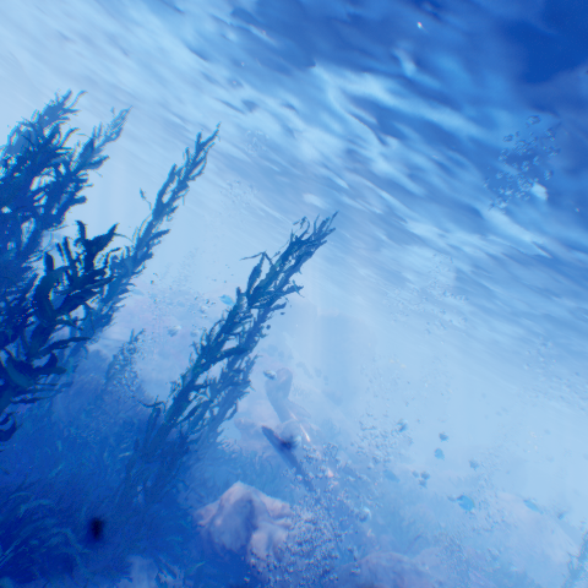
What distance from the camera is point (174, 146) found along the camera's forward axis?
28.6 meters

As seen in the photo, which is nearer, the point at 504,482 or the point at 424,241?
the point at 424,241

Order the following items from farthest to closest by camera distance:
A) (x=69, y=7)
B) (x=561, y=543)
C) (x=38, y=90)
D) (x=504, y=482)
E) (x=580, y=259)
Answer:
(x=504, y=482)
(x=38, y=90)
(x=561, y=543)
(x=69, y=7)
(x=580, y=259)

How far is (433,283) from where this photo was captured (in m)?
25.3

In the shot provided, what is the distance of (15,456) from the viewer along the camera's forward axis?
890 centimetres

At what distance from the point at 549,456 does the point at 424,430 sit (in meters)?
17.4

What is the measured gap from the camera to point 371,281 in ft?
114

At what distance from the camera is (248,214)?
37190mm

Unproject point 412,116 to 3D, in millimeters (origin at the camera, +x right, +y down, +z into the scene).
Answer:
(3466, -5172, 11175)

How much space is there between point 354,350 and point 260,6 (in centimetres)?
3322

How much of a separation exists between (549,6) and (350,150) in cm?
873

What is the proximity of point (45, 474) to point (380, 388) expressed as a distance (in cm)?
3897

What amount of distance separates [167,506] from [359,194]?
1449 cm

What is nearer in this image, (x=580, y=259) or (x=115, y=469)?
(x=115, y=469)

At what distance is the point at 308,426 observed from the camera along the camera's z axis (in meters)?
19.1

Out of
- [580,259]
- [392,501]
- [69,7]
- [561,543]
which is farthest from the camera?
[561,543]

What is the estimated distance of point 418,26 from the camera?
8296mm

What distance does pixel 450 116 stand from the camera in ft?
33.8

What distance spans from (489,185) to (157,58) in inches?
571

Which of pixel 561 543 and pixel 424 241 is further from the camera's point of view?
pixel 561 543

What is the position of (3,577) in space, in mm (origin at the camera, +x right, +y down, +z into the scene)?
(-4281, 4179, 6067)

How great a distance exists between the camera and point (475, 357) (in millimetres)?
41483

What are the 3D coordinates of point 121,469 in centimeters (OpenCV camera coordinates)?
(-418, 428, 985)
